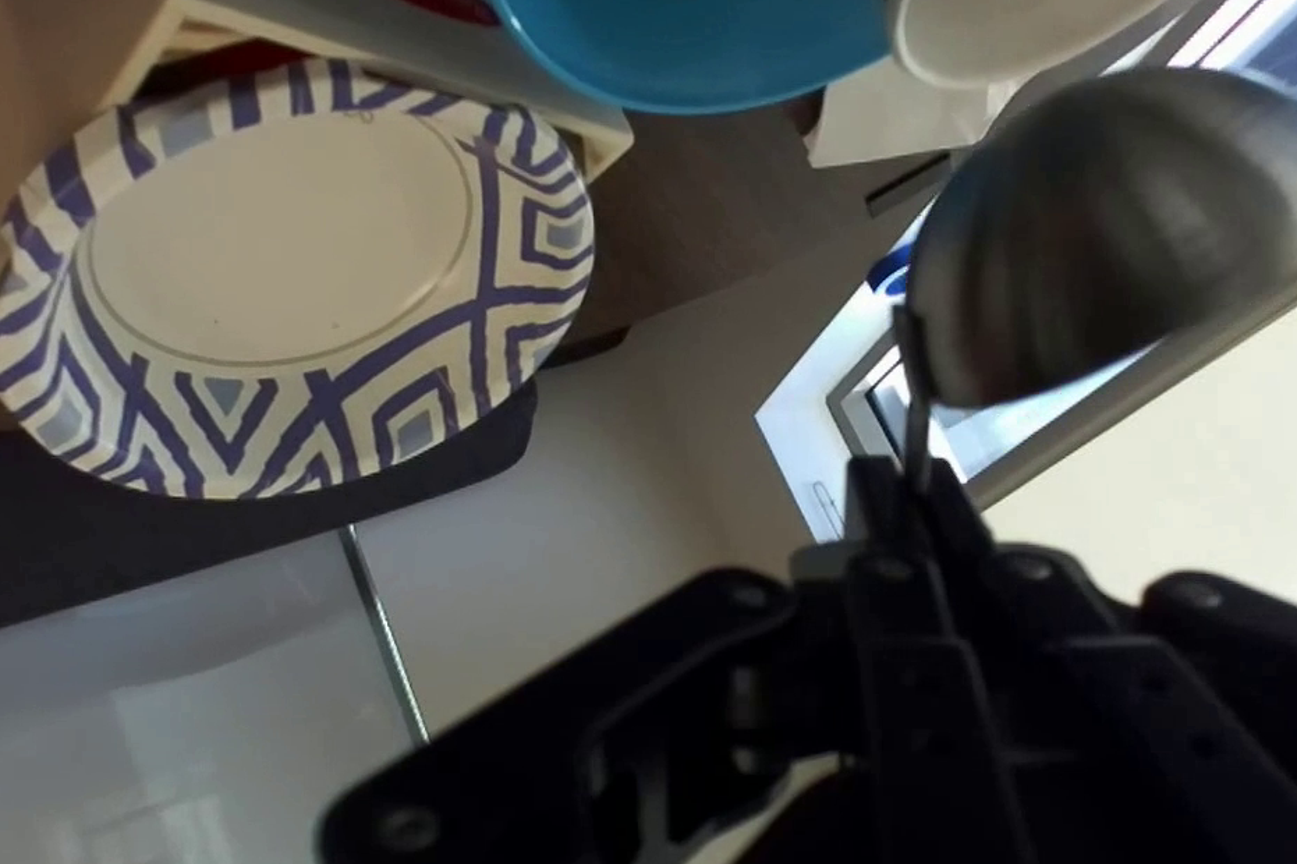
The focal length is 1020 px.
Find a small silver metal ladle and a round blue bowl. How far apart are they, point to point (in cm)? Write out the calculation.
Small silver metal ladle: pixel (1138, 237), depth: about 12.8 cm
Round blue bowl: pixel (690, 2), depth: about 27.9 cm
Offset in the image plane: about 10.7 cm
Depth offset = 27.9 - 12.8 = 15.1 cm
Distance = sqrt(offset in the image plane^2 + depth offset^2) = sqrt(10.7^2 + 15.1^2) = 18.5 cm
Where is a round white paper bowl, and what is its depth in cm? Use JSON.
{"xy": [510, 319], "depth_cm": 30.2}
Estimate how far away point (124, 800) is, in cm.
137.1
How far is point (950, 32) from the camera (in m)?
0.219
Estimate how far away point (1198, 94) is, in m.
0.131
